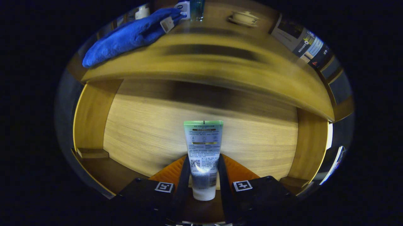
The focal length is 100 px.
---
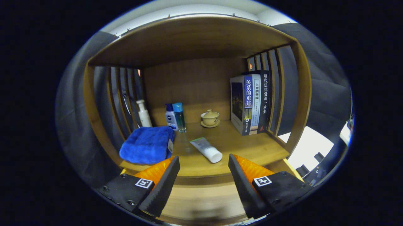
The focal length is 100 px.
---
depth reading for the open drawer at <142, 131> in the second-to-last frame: 17.0 cm
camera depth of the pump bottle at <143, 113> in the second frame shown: 40.0 cm
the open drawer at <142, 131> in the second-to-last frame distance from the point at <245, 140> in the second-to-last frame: 19.8 cm
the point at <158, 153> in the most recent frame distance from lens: 24.1 cm
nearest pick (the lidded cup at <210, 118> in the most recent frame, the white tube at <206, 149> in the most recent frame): the white tube
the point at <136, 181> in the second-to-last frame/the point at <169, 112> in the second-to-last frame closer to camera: the point at <136, 181> in the second-to-last frame
